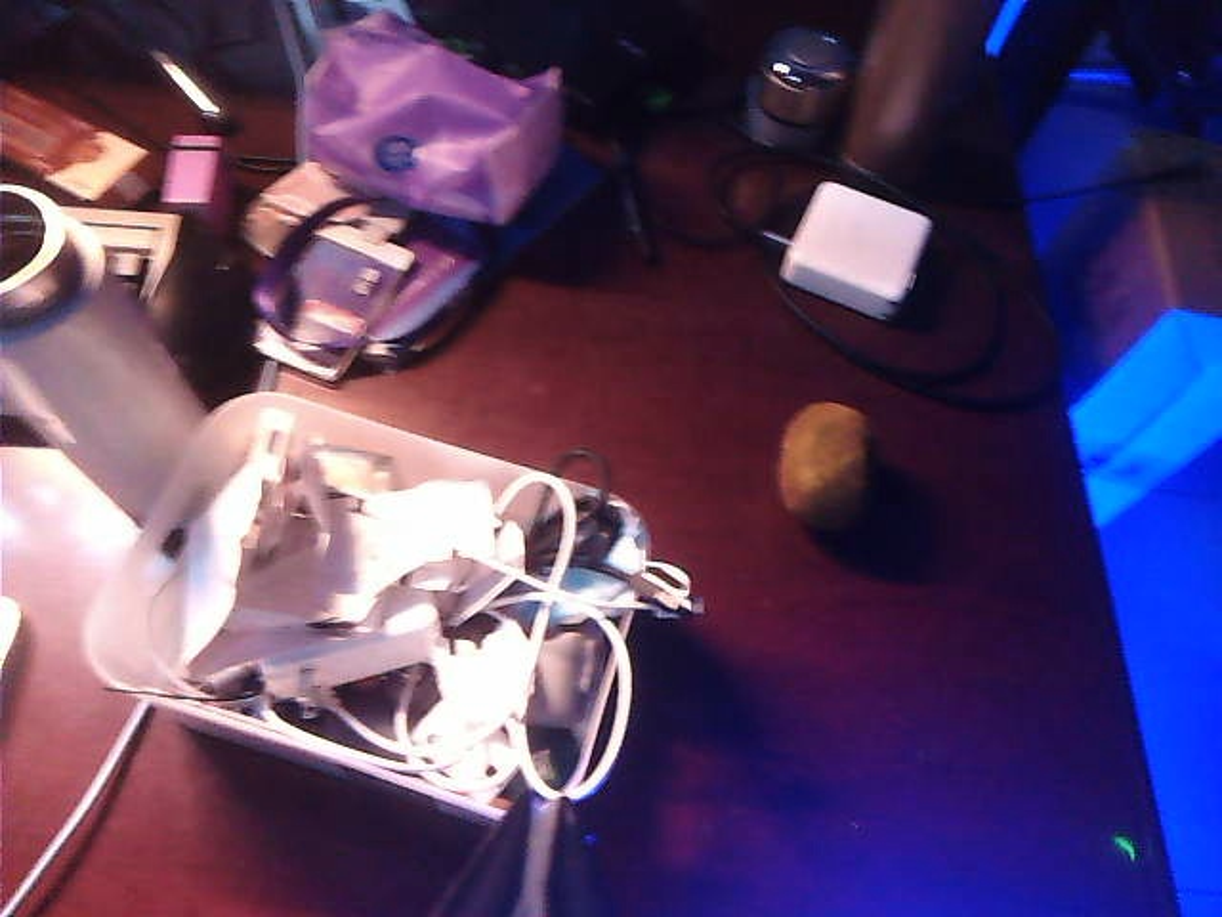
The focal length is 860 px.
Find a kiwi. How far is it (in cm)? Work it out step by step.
Pixel: (825, 465)
Endpoints: (824, 402), (824, 532)
Apparent size = 532 - 402 = 130 px
Actual size ≈ 7.3 cm
Distance from the camera = focal length * actual size / apparent size = 860 * 7.3 / 130 = 48.3 cm
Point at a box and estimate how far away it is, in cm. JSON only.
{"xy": [142, 574], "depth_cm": 39.8}
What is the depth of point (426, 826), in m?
0.42
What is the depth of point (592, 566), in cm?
40.8
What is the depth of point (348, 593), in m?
0.40
